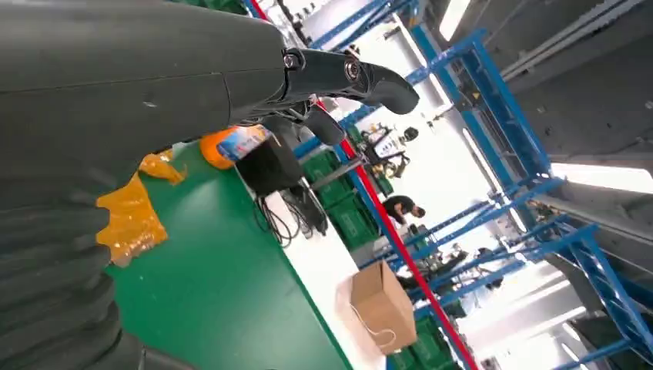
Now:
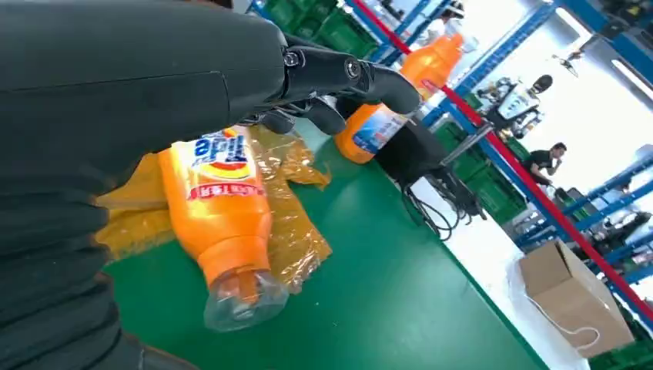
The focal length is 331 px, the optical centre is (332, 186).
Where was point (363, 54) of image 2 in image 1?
hidden
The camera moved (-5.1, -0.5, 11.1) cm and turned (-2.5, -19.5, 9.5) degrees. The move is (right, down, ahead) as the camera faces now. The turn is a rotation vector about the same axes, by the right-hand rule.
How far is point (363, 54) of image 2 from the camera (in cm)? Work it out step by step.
Same point in image 1: hidden, so can't triangulate
Estimated depth ≈ 227.2 cm
